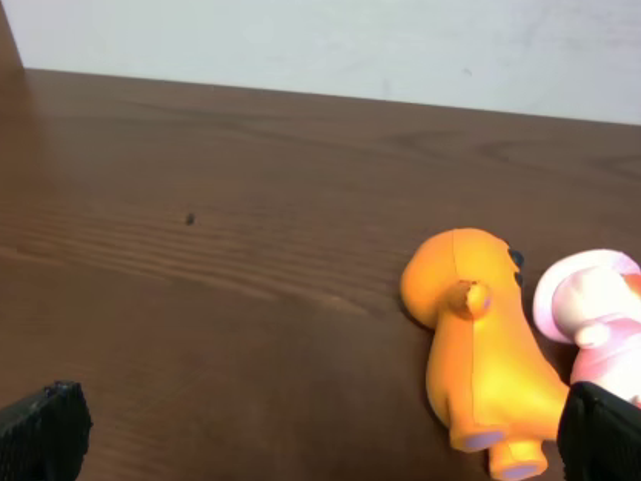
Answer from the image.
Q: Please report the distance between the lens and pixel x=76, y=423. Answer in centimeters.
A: 9.4 centimeters.
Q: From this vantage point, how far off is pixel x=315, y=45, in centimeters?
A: 57.8 centimeters.
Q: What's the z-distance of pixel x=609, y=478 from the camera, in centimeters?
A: 7.7 centimeters.
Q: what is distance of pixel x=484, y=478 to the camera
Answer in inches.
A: 9.6 inches.
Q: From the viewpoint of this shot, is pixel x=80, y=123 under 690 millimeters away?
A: Yes.
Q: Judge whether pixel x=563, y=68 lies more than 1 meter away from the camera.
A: No.
